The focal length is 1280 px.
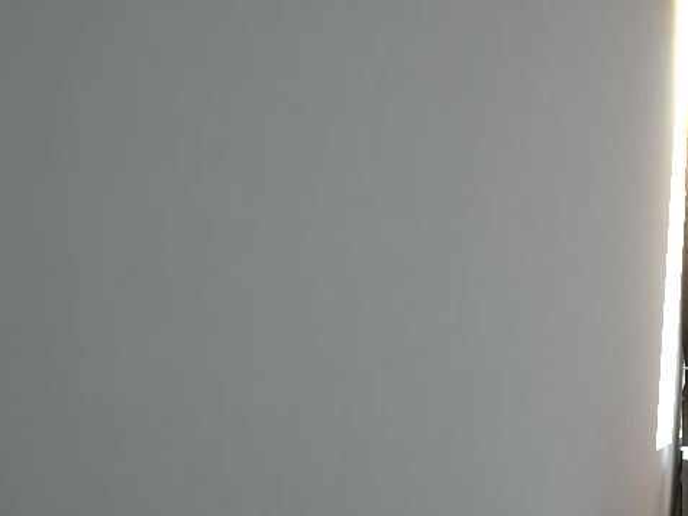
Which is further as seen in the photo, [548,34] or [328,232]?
[548,34]

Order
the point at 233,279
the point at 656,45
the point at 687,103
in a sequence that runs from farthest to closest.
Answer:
the point at 687,103 → the point at 656,45 → the point at 233,279

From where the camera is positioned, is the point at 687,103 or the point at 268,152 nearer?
the point at 268,152

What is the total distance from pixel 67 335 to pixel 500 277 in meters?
2.74

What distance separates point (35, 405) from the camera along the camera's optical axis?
1779 millimetres

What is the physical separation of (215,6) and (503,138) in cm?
227

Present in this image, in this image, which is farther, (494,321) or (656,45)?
(656,45)

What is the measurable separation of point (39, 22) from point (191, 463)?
0.84 metres

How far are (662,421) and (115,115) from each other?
33.1 ft

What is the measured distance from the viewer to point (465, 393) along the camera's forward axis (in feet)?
13.2

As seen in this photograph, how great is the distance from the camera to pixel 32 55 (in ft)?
5.65

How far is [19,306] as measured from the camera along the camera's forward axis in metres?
1.73

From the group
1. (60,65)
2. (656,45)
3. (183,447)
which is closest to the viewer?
(60,65)

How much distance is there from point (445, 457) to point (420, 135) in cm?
102

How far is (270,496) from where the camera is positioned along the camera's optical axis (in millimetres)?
2573

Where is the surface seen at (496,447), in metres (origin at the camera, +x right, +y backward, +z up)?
(0.53, -4.49, -0.66)

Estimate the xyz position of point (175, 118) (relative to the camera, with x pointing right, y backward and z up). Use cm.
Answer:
(-27, -211, 23)

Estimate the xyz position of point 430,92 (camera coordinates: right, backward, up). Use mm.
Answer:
(237, -3486, 452)

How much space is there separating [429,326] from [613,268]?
12.3ft

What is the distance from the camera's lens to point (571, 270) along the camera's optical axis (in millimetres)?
5803

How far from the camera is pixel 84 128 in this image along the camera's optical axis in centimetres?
185

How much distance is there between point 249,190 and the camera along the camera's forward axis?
2.40 m

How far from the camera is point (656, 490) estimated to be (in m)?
10.2
